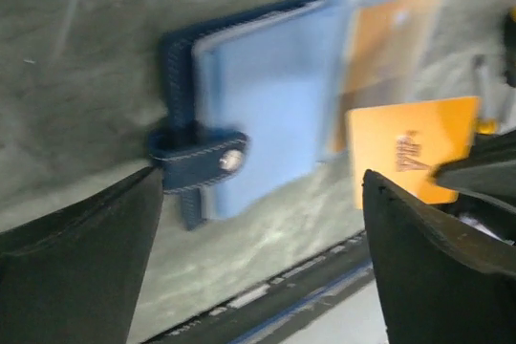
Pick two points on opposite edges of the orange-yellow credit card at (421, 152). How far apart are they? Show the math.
Real size ≈ 5.6 cm
Endpoints: (351, 160), (468, 148)
Size in pixels = √((468 - 351)² + (160 - 148)²) = 118 px
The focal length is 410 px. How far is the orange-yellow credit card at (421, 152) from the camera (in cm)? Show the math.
Depth = focal length · real size / size in pixels = 410 · 5.6 / 118 = 19.5 cm
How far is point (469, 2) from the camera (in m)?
0.249
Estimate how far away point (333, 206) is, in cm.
29.8
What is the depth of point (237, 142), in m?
0.156
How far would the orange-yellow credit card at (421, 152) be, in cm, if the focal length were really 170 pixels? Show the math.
Depth = focal length · real size / size in pixels = 170 · 5.6 / 118 = 8.1 cm
